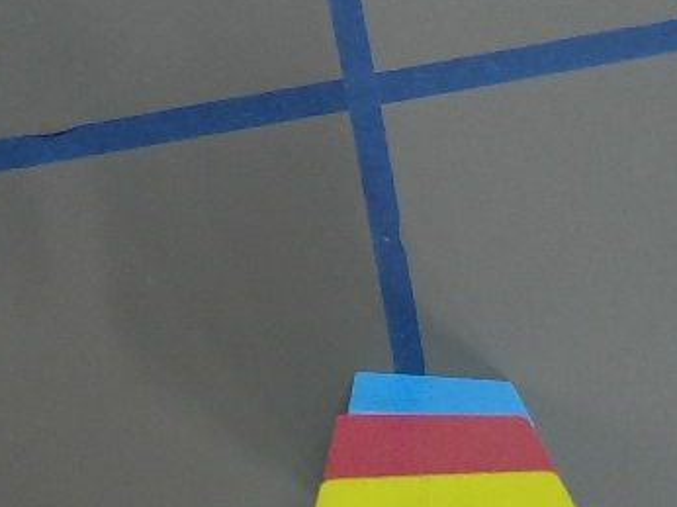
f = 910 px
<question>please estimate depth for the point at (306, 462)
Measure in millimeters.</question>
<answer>It's about 297 millimeters away.</answer>
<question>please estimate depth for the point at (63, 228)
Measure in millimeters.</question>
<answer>It's about 294 millimeters away.</answer>
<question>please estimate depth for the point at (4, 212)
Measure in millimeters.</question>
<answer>It's about 295 millimeters away.</answer>
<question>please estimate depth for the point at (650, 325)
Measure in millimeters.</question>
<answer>It's about 283 millimeters away.</answer>
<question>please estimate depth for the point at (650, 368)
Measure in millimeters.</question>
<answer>It's about 285 millimeters away.</answer>
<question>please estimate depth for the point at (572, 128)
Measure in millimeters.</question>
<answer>It's about 278 millimeters away.</answer>
